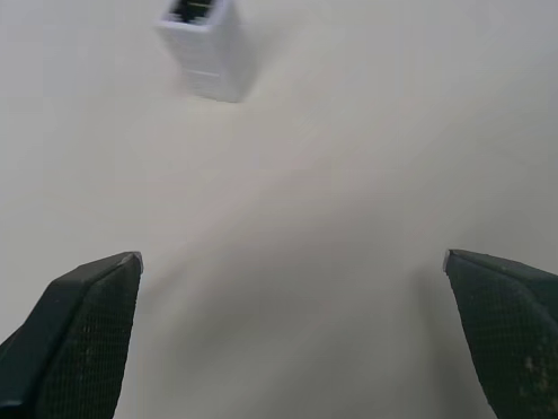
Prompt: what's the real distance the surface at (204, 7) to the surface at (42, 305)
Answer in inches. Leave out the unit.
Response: 3.9

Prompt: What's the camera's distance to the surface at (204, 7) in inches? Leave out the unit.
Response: 5.2

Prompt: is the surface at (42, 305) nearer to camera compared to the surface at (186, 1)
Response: yes

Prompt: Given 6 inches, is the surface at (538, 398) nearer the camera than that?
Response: yes

